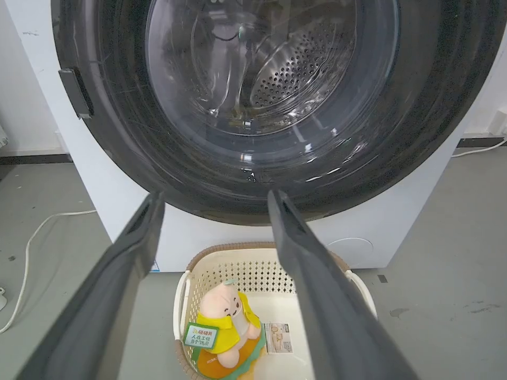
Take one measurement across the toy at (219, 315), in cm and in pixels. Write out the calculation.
Actual size ~ 10.4 cm
Endpoints: (202, 298), (245, 342)
Apparent size = sqrt((245 - 202)**2 + (342 - 298)**2) = 62 px
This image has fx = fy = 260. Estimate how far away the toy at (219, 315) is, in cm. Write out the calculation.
Depth = focal length * actual size / apparent size = 260 * 10.4 / 62 = 43.6 cm
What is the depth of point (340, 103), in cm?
37.4
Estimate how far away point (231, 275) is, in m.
0.547
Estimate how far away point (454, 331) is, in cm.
48.9
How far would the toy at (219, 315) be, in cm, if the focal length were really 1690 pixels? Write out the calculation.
Depth = focal length * actual size / apparent size = 1690 * 10.4 / 62 = 283.5 cm
